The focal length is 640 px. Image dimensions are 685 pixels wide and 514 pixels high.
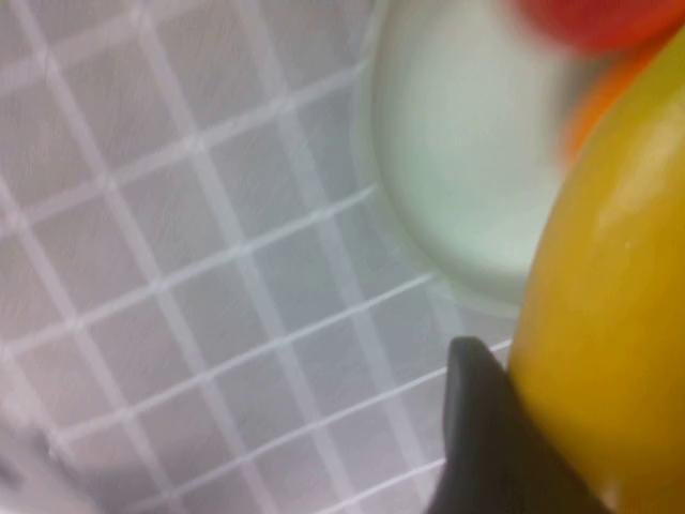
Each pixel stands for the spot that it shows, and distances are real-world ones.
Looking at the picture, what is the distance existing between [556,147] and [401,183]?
0.072 meters

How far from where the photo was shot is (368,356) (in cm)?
34.0

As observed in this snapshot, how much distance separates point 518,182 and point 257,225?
0.414ft

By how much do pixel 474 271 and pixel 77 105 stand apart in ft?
0.661

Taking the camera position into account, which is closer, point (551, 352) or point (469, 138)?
point (551, 352)

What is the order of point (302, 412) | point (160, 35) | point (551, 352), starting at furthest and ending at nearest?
1. point (302, 412)
2. point (160, 35)
3. point (551, 352)

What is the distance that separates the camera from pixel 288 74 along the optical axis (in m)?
0.290

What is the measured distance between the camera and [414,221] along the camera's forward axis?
31.5 centimetres

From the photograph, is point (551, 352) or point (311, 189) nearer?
point (551, 352)

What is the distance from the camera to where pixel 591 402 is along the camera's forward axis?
0.078 meters

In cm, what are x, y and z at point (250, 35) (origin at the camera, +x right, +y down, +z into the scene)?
(-3.6, -10.0, 28.4)

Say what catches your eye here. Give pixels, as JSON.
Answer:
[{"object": "banana", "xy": [605, 311]}]

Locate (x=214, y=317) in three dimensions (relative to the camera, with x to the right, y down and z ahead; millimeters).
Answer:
(-60, 27, 323)

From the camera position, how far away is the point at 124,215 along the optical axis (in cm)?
30.2

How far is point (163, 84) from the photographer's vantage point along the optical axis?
0.286 metres

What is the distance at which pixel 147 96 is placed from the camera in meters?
0.287

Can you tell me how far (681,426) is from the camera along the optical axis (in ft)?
0.242

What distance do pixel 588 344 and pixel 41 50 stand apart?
272 millimetres
